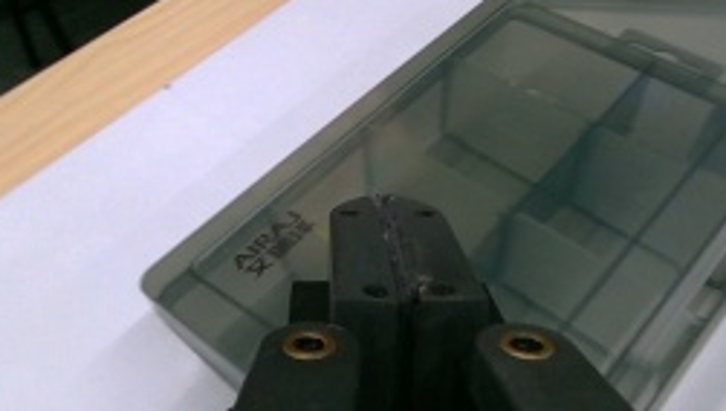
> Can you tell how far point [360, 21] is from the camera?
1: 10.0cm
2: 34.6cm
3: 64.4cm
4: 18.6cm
2
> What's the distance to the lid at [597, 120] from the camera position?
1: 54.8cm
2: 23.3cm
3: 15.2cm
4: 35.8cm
2
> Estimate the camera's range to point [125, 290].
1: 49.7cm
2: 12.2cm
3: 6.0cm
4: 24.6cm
4
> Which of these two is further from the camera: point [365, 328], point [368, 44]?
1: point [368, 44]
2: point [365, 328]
1
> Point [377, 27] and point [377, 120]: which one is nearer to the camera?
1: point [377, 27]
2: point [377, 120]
2
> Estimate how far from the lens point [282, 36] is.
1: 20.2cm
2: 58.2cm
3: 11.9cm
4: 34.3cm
4
